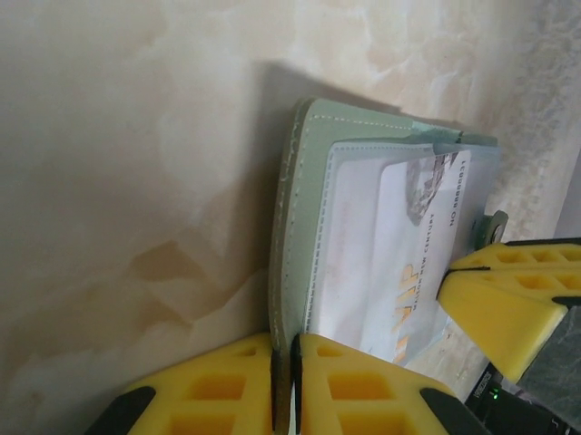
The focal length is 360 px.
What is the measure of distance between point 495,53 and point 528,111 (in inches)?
3.78

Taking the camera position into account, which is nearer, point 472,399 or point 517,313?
point 517,313

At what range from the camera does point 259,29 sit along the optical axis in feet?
0.22

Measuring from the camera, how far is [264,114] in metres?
0.07

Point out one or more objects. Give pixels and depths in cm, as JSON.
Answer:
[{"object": "holder", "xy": [304, 227], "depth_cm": 7.8}]

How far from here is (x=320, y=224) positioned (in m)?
0.08

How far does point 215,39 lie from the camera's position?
0.06m

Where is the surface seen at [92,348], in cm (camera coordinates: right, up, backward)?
(-3.2, -2.1, -5.9)

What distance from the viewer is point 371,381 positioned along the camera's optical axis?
0.07 meters

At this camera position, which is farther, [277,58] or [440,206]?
[440,206]

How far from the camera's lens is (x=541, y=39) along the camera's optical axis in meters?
0.20

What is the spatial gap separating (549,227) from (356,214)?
1.684ft

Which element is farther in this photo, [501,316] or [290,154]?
[501,316]

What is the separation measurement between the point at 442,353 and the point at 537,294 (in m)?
0.13

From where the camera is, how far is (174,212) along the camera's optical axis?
64mm

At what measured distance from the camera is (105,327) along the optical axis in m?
0.06

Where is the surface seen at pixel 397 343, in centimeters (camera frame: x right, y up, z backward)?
(4.2, -4.6, -13.3)

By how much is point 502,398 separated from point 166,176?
450mm
